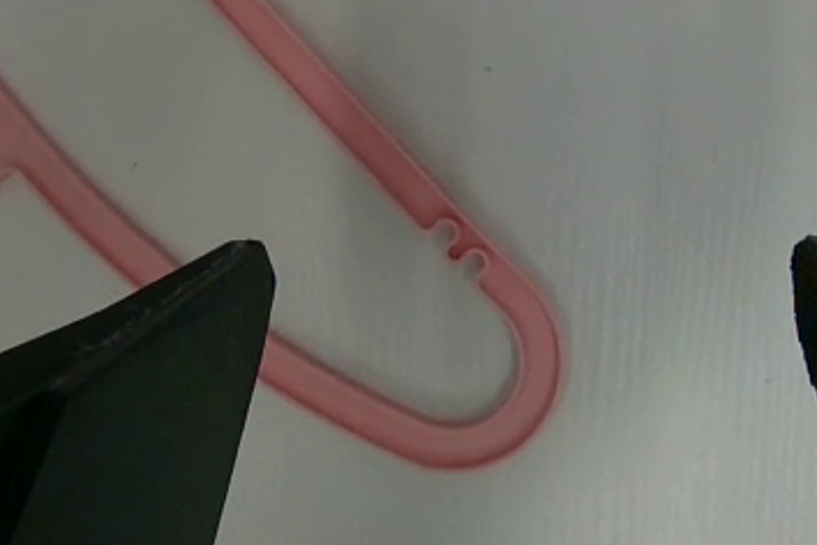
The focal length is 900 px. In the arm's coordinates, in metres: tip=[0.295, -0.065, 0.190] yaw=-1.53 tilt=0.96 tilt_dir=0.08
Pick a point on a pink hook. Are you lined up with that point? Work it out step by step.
Pink hook: pixel (15, 144)
Going straight down, the gripper lands at: (557, 243)
Gap right in the picture ≈ -0.205 m
Gap up in the picture ≈ 0.037 m
Picture right, in the arm's axes = (cos(yaw), sin(yaw)) = (cos(-1.53), sin(-1.53)) = (0.041, -0.999)
Picture up, in the arm's axes = (-sin(yaw), cos(yaw)) = (0.999, 0.041)
Move = gap right × picture right + gap up × picture up = -0.205 × (0.041, -0.999) + 0.037 × (0.999, 0.041) = (0.029, 0.206) m
Goal = tip + move = (0.295, -0.065) + (0.029, 0.206) = (0.324, 0.141) m
Distance to move = √(0.029² + 0.206²) = 0.208 m
Lined up (within 0.02 m)? 0.208 ≥ 0.02, so no
